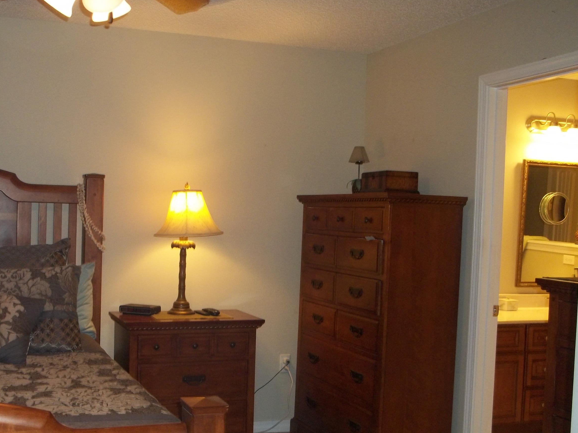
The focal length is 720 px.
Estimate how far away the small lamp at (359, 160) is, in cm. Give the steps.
Edges: (365, 148), (352, 192)
Actual span ≈ 26.0 cm
Span in pixels = sqrt((365 - 352)^2 + (192 - 148)^2) = 46 px
Distance = focal length * actual span / span in pixels = 720 * 26.0 / 46 = 407.0 cm
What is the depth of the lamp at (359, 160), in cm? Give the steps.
Edges: (364, 148), (351, 191)
Actual span ≈ 26.0 cm
Span in pixels = sqrt((364 - 351)^2 + (191 - 148)^2) = 45 px
Distance = focal length * actual span / span in pixels = 720 * 26.0 / 45 = 416.0 cm
